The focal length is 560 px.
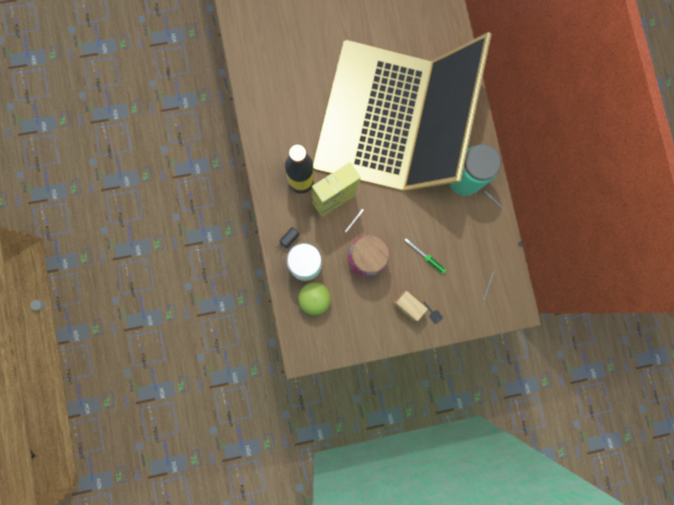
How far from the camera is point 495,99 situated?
1.811 m

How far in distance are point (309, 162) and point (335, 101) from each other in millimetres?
250

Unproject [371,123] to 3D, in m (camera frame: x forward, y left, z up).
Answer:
(1.323, -0.082, 0.305)

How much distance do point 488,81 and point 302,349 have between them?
1.133 m

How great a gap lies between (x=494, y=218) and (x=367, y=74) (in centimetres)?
45.9

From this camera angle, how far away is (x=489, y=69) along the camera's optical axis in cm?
181.6

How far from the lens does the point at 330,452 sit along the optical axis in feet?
6.507

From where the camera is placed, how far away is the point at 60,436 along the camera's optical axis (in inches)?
78.97

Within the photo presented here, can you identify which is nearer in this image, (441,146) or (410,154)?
(441,146)

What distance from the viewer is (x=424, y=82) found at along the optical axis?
1.340 metres

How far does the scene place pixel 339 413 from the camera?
205.3 cm

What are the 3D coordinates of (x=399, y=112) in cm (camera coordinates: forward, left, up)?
(133.0, -15.0, 33.5)

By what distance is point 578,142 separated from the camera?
1.345m

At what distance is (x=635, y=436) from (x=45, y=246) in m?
2.302

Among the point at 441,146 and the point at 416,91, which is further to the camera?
the point at 416,91

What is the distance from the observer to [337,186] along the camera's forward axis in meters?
1.134

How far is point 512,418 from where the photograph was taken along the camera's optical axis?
207.1 centimetres

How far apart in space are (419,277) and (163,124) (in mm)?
1319

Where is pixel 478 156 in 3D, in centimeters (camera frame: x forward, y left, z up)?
(118.0, -30.1, 20.5)

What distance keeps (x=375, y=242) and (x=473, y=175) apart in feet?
0.824
